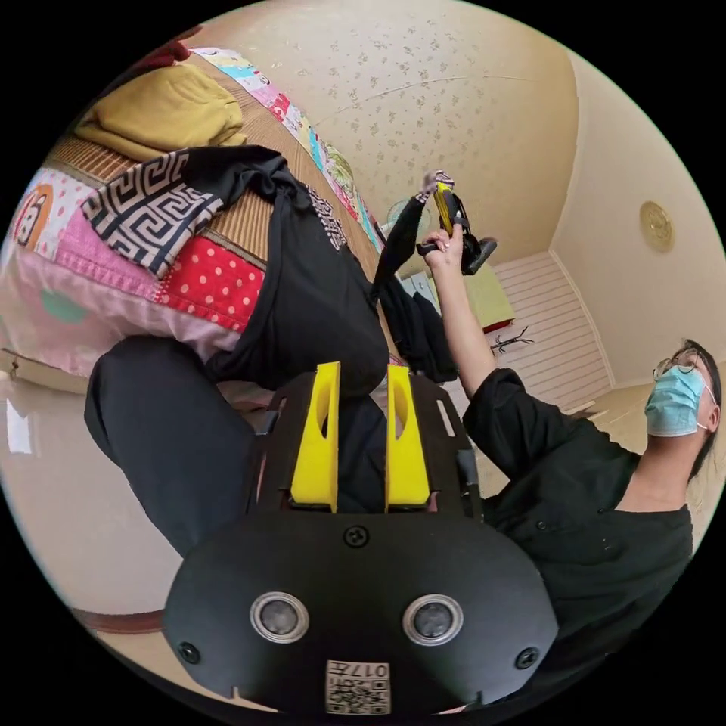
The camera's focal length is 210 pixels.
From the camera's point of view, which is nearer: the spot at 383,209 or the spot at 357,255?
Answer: Going with the spot at 357,255.
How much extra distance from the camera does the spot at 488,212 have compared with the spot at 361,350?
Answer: About 137.1 cm.
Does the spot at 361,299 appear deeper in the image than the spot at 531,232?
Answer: no
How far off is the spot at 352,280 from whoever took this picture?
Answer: Looks like 58.8 cm.
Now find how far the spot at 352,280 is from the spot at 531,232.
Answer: The distance is about 341.7 cm.
